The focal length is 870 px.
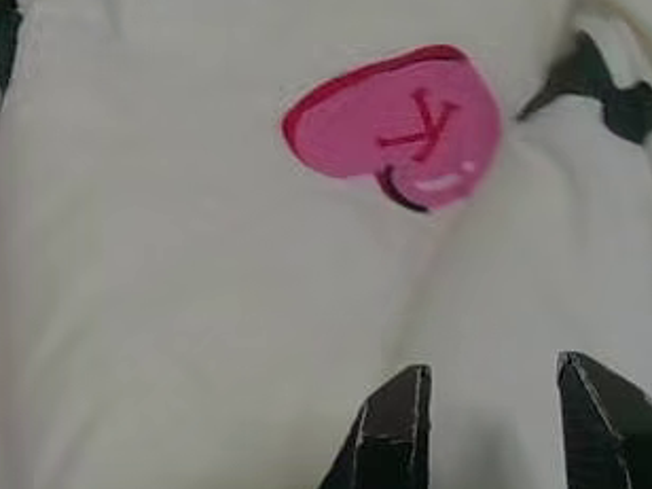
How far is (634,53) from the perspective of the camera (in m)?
0.21

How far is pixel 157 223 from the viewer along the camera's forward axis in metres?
0.26

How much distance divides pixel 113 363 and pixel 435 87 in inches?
5.40

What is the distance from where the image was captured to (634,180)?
19.9 cm

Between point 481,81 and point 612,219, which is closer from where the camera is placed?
point 612,219

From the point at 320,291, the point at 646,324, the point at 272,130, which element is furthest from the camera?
the point at 272,130

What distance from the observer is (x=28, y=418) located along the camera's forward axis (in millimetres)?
231

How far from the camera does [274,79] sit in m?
0.30

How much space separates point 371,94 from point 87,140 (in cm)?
9.3

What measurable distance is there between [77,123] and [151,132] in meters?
0.03

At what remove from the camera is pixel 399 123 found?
0.28 metres

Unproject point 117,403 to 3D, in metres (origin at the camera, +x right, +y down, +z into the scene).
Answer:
(-0.052, 0.040, 0.219)

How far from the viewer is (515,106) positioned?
273 mm

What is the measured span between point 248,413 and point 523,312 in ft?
0.23

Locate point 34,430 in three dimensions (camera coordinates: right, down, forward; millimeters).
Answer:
(-75, 48, 226)

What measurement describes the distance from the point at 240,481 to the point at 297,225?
84 millimetres

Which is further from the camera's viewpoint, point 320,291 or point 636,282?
point 320,291

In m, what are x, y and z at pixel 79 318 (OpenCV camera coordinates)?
(-0.068, 0.021, 0.242)

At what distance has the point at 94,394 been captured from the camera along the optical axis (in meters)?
0.22

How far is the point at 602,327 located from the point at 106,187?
0.517 feet

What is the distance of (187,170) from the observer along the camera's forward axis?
10.73 inches

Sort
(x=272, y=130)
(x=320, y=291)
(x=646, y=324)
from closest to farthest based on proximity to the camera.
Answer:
1. (x=646, y=324)
2. (x=320, y=291)
3. (x=272, y=130)

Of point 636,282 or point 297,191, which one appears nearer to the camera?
point 636,282
